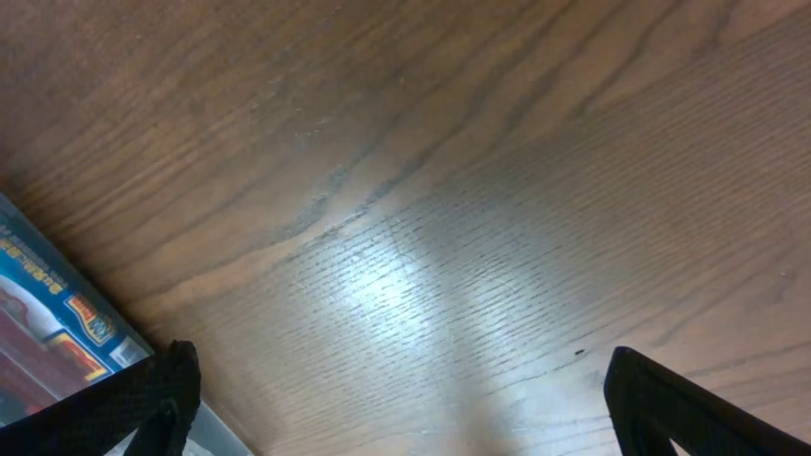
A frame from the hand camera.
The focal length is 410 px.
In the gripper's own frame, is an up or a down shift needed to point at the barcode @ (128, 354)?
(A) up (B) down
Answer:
B
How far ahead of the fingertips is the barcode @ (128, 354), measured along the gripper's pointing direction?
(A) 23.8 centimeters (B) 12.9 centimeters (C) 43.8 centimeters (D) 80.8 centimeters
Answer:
B
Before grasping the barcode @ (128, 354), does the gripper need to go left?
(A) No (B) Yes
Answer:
B
